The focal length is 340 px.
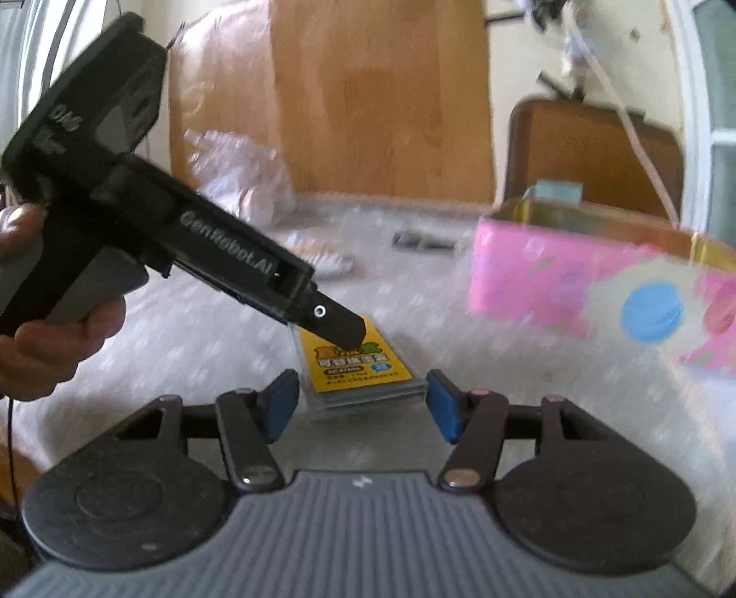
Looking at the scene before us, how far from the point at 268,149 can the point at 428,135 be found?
0.318 metres

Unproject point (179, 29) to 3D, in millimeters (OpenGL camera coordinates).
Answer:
(-467, 692, -595)

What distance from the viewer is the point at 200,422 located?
0.081 metres

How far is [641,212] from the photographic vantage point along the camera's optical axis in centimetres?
44.0

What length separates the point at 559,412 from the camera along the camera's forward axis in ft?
0.249

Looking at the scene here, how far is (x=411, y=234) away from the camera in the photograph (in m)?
0.461

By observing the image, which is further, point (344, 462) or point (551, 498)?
point (344, 462)

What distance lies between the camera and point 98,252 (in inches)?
4.35

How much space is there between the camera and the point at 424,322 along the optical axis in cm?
24.0

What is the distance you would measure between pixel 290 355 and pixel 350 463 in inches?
3.62

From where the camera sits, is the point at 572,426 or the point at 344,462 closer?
the point at 572,426

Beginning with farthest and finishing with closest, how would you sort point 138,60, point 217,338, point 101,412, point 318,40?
1. point 318,40
2. point 217,338
3. point 101,412
4. point 138,60

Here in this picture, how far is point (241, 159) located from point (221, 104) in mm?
175

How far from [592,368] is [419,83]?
0.538 metres

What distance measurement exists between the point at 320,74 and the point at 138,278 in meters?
0.581

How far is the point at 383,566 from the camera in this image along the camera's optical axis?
3.7 cm

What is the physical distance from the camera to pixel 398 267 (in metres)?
0.363

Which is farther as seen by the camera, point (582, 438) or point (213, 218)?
point (213, 218)

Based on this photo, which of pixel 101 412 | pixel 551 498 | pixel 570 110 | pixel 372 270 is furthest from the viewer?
pixel 570 110

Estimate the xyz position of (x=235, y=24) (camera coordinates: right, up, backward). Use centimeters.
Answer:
(-27.2, 59.7, -54.3)

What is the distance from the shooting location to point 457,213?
0.572 m

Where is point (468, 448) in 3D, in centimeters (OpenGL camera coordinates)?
(2.3, -3.3, -6.5)

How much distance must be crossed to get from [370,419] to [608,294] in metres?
0.177
